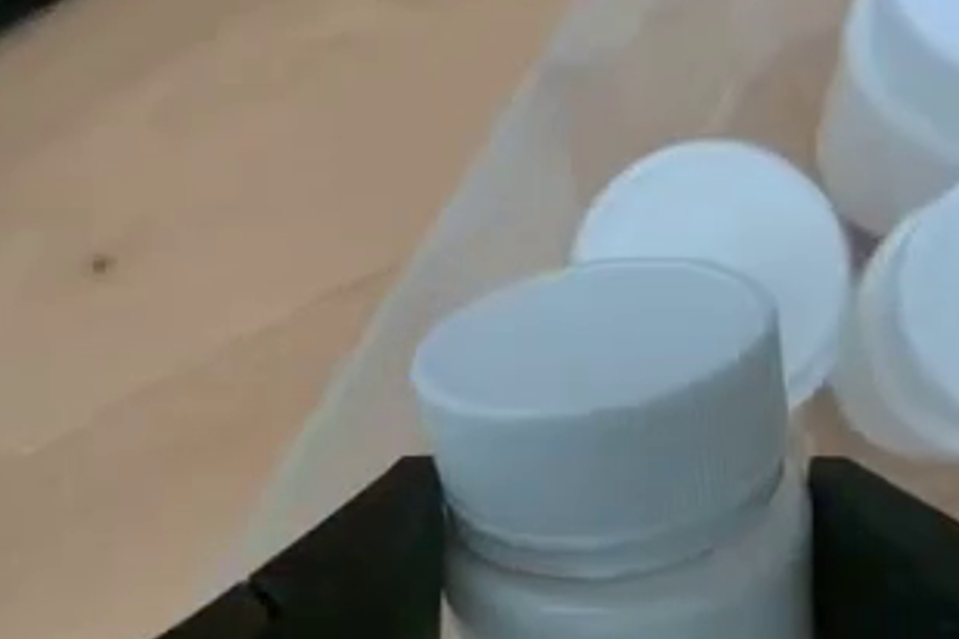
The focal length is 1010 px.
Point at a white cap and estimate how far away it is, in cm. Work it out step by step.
Location: (597, 379)
Endpoints: (437, 453), (781, 384)
Size in the image = √((781 - 437)² + (453 - 384)²) = 351 px
True size ≈ 3.3 cm
Distance = focal length × true size / size in the image = 1010 × 3.3 / 351 = 9.5 cm
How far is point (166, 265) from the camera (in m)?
0.227
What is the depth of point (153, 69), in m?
0.235
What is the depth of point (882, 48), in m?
0.139
